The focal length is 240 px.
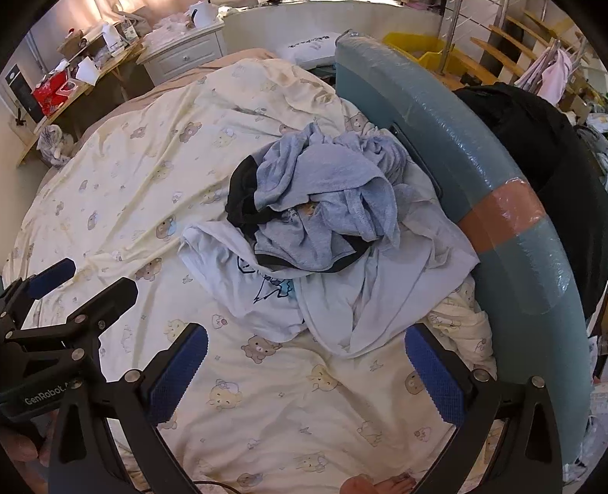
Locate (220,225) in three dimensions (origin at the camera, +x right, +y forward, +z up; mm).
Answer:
(-142, 388, 38)

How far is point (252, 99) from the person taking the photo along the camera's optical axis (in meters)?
0.508

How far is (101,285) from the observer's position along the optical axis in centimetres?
39.6

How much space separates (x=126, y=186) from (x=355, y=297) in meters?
0.607

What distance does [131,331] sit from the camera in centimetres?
36.1

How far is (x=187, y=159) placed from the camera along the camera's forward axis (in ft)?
1.615

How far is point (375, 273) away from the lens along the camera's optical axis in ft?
1.109

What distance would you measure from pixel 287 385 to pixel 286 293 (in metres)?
0.150

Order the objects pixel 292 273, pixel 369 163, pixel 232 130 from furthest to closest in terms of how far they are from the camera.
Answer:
1. pixel 232 130
2. pixel 292 273
3. pixel 369 163

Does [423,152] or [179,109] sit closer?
[423,152]

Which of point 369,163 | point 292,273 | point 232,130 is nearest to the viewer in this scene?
point 369,163

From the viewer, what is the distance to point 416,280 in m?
0.308

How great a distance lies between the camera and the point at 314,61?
118.9 cm

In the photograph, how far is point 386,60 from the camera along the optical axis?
0.285 metres

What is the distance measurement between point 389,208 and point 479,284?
0.193m

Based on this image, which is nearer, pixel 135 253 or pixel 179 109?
pixel 135 253

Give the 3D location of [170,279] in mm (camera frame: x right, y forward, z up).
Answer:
(-255, 402, -60)

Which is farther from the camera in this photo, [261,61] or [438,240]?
[261,61]

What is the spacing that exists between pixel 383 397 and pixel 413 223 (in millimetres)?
268

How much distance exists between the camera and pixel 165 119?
53.7 cm

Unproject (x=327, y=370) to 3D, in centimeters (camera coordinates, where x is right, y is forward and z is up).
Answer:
(3.6, 32.9, -19.0)

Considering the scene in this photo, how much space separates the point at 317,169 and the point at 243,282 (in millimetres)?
217

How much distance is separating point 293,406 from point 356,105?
1.883 ft
